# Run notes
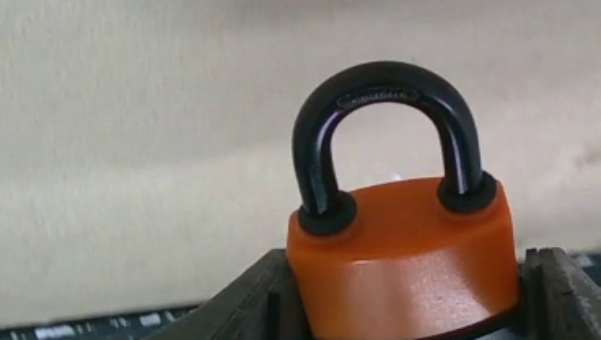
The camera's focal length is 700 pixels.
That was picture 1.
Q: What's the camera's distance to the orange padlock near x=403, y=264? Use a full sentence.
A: The camera depth at the orange padlock near x=403, y=264 is 12.1 centimeters.
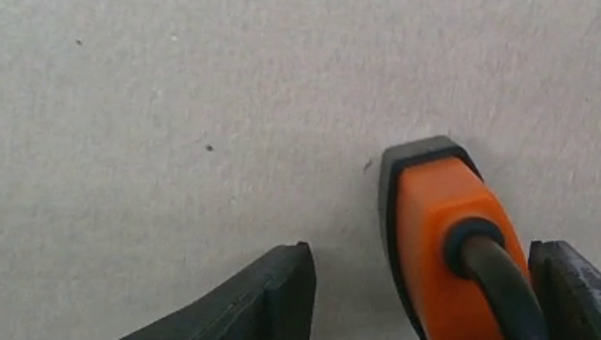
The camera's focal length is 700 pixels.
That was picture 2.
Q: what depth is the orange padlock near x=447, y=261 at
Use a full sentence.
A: The range from the camera to the orange padlock near x=447, y=261 is 11.4 centimeters.
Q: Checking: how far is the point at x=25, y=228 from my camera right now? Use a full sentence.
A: The depth of the point at x=25, y=228 is 15.8 centimeters.
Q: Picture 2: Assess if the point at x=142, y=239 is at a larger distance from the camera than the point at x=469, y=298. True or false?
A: true
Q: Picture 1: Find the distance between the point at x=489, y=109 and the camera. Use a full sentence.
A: The point at x=489, y=109 sits 21.6 centimeters from the camera.
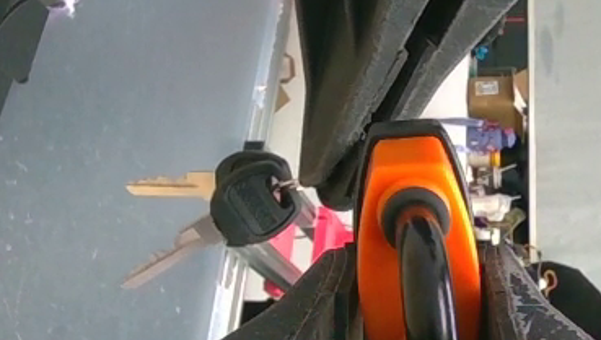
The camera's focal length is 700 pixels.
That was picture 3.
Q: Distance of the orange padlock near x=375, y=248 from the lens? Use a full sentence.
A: The camera is separated from the orange padlock near x=375, y=248 by 11.7 centimeters.
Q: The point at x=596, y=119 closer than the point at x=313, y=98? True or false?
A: false
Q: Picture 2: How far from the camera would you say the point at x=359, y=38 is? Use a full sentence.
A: The camera depth at the point at x=359, y=38 is 15.0 centimeters.
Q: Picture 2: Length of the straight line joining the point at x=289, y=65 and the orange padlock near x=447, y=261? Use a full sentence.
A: The real-world distance between the point at x=289, y=65 and the orange padlock near x=447, y=261 is approximately 5.9 centimeters.
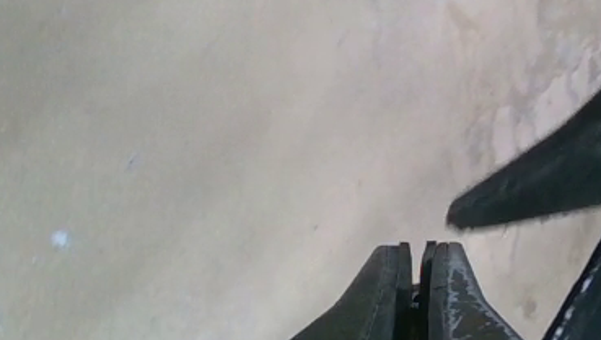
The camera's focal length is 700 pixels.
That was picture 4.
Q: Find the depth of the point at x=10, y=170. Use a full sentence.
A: The estimated depth of the point at x=10, y=170 from the camera is 26.2 centimeters.
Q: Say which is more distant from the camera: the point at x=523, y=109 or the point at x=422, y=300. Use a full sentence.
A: In this photo, of the point at x=523, y=109 and the point at x=422, y=300, the more distant one is the point at x=523, y=109.
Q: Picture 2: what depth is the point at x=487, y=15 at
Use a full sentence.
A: The camera depth at the point at x=487, y=15 is 14.9 centimeters.
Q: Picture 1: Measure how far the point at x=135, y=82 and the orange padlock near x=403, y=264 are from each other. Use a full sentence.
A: In the real scene, the point at x=135, y=82 and the orange padlock near x=403, y=264 are separated by 9.1 centimeters, point to point.
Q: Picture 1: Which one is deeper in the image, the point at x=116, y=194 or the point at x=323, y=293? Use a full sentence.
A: Between the point at x=323, y=293 and the point at x=116, y=194, the greater distance from the camera belongs to the point at x=116, y=194.
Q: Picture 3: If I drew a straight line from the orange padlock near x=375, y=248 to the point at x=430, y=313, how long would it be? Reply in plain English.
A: Straight-line distance, the orange padlock near x=375, y=248 to the point at x=430, y=313: 1.6 centimeters.
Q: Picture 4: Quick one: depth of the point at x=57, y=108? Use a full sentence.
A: Seen from the camera, the point at x=57, y=108 lies at a depth of 27.1 centimeters.
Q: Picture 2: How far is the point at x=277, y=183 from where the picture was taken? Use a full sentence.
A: The depth of the point at x=277, y=183 is 15.7 centimeters.
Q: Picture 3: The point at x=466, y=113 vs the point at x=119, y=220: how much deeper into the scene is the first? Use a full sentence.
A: Depth-wise, the point at x=466, y=113 exceeds the point at x=119, y=220 by 223.7 centimeters.
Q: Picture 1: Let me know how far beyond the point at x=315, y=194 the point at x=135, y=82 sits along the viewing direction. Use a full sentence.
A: How much farther the point at x=135, y=82 is than the point at x=315, y=194 from the camera: 5.7 centimeters.
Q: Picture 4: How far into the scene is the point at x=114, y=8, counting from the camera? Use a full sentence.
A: The distance from the camera to the point at x=114, y=8 is 28.5 centimeters.
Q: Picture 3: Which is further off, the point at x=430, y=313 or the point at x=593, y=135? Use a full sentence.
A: Between the point at x=430, y=313 and the point at x=593, y=135, the object deeper in the scene is the point at x=593, y=135.
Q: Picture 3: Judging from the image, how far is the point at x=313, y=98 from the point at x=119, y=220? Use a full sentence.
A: The actual distance between the point at x=313, y=98 and the point at x=119, y=220 is close to 50.1 centimeters.
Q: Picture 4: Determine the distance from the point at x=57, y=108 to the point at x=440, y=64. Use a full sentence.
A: The 3D distance between the point at x=57, y=108 and the point at x=440, y=64 comes to 20.1 centimeters.
